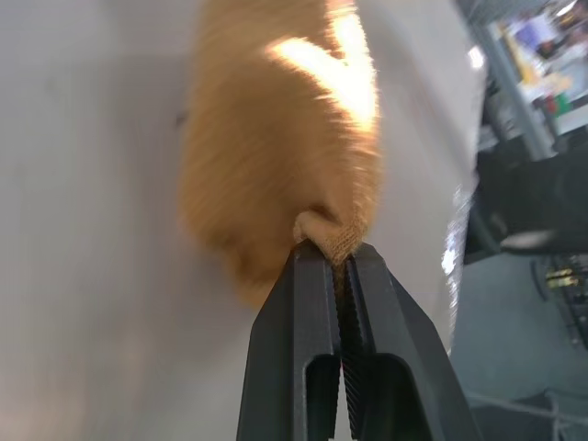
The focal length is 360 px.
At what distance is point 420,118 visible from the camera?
27.9cm

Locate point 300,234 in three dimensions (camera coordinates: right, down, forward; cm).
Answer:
(0.1, 0.3, 8.7)

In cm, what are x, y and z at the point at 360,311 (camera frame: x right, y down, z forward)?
(1.2, 1.6, 6.6)

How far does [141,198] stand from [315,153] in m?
0.05

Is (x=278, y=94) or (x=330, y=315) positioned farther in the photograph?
(x=278, y=94)

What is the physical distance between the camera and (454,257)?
9.64 inches

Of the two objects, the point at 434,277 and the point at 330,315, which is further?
the point at 434,277

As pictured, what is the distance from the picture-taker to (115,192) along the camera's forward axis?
0.312ft

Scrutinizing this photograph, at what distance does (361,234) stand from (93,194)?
6.9 cm

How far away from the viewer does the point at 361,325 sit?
0.06m

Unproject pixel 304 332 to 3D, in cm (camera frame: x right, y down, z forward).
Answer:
(0.2, 1.9, 6.2)

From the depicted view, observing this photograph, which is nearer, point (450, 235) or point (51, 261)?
point (51, 261)

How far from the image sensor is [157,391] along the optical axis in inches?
3.48

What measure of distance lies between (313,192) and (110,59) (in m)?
0.07

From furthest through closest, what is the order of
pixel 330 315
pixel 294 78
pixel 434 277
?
pixel 434 277 → pixel 294 78 → pixel 330 315

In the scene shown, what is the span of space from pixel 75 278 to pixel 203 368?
0.04 meters

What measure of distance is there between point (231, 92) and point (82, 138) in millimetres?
42

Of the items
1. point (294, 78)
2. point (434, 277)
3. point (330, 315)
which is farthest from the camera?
point (434, 277)

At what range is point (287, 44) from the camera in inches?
3.56

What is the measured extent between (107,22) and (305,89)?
0.07 meters

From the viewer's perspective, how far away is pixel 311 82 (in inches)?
3.34

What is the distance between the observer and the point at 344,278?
0.08 meters

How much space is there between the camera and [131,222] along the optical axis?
0.10 meters
